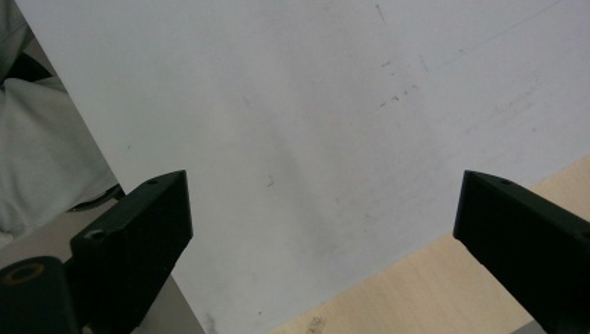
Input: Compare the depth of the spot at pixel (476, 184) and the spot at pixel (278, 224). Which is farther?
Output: For the spot at pixel (476, 184) versus the spot at pixel (278, 224), the deeper object is the spot at pixel (278, 224).
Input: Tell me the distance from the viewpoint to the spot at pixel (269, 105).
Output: The distance between the lens and the spot at pixel (269, 105) is 230mm.
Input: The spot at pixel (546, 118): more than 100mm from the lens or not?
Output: yes
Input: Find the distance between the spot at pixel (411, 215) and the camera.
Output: In this image, the depth of the spot at pixel (411, 215) is roughly 242mm.
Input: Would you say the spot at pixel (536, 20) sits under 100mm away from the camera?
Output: no
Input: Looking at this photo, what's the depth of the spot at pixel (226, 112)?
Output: Measured from the camera, the spot at pixel (226, 112) is 228mm away.
